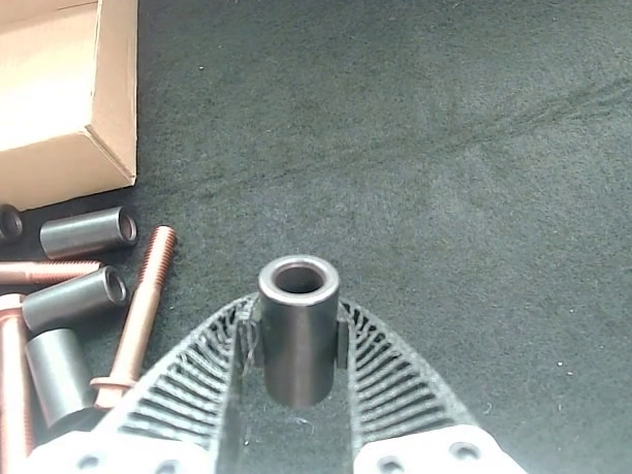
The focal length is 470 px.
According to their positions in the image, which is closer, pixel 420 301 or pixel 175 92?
pixel 420 301

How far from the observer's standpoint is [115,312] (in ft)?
0.649

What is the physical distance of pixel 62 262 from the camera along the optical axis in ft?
0.665

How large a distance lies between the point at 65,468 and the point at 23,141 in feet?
0.542

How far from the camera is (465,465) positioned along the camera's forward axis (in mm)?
75

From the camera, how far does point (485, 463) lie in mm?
76

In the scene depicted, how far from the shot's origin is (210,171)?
0.226 m

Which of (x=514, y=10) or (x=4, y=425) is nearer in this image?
(x=4, y=425)

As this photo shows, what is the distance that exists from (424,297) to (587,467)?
7.4 centimetres

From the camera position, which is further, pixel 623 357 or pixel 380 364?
pixel 623 357

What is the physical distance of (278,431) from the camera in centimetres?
17.0

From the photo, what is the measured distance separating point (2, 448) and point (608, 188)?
0.252m

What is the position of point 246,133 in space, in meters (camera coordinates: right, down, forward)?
(-0.035, -0.052, 0.233)

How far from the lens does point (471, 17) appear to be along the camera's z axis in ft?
0.813

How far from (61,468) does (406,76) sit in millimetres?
217

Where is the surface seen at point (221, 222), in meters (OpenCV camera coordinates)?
(-0.043, -0.007, 0.213)

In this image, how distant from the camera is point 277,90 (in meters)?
0.243

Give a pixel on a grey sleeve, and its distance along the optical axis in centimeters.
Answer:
(298, 329), 11.0 centimeters
